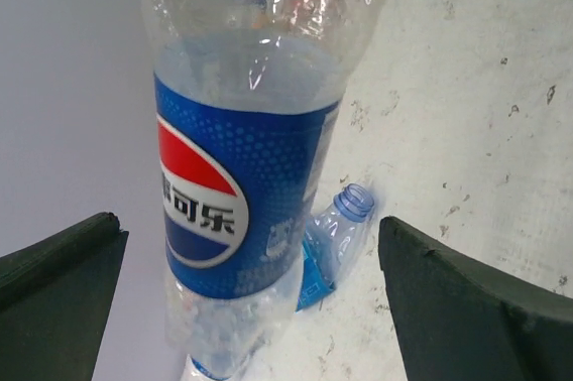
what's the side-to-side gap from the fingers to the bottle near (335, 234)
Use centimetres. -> 7.4 centimetres right.
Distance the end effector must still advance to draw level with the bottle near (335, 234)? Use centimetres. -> 14.3 centimetres.
